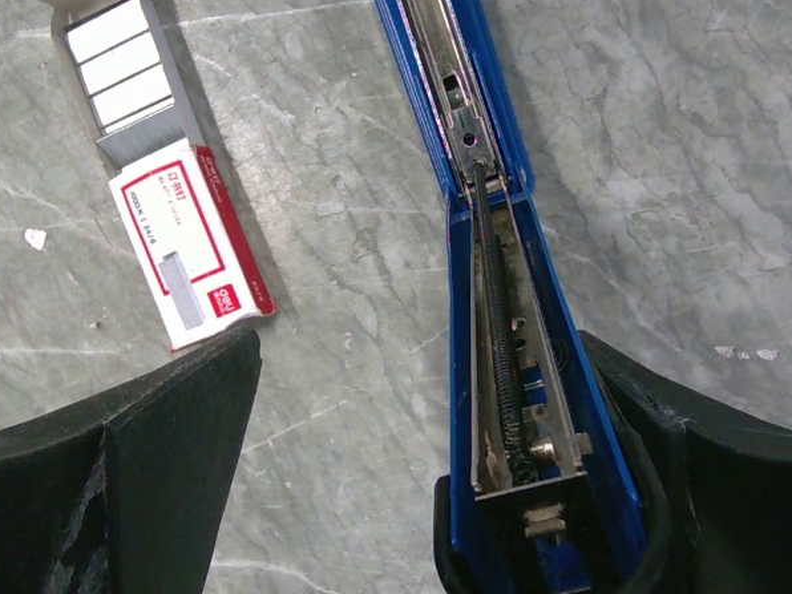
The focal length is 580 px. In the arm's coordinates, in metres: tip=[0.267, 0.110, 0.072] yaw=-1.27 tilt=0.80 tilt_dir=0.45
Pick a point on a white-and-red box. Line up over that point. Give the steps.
White-and-red box: pixel (168, 189)
Spot straight below the gripper: (441, 308)
Error right in the image ≈ -0.097 m
Error up in the image ≈ 0.043 m
Image right, in the arm's axes = (cos(yaw), sin(yaw)) = (cos(-1.27), sin(-1.27)) = (0.296, -0.955)
Image up, in the arm's axes = (-sin(yaw), cos(yaw)) = (0.955, 0.296)
Move = error right * image right + error up * image up = -0.097 * (0.296, -0.955) + 0.043 * (0.955, 0.296) = (0.012, 0.105) m
Goal = tip + move = (0.267, 0.110) + (0.012, 0.105) = (0.279, 0.215) m
Distance to move = sqrt(0.012^2 + 0.105^2) = 0.106 m
Lined up already (within 0.02 m)? 0.106 >= 0.02, so no
